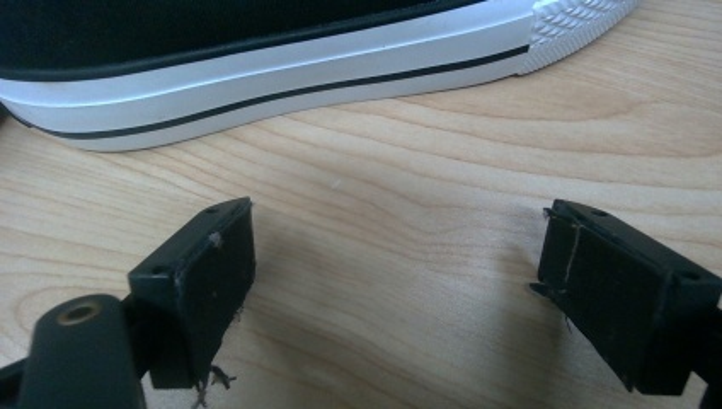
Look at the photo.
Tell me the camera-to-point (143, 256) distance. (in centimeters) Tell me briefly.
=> Approximately 10.4 centimetres.
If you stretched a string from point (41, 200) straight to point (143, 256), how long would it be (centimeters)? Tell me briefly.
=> Somewhere around 4.1 centimetres.
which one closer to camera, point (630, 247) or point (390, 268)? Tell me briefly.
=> Point (630, 247) is closer to the camera.
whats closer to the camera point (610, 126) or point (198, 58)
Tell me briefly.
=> The closer one is point (198, 58).
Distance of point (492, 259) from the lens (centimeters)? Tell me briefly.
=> Point (492, 259) sits about 10.4 centimetres away.
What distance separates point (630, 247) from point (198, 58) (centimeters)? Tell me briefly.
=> Close to 10.8 centimetres.
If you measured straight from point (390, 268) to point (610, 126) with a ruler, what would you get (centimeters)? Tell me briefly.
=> Close to 9.1 centimetres.
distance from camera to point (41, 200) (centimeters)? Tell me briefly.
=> Point (41, 200) sits about 11.3 centimetres away.
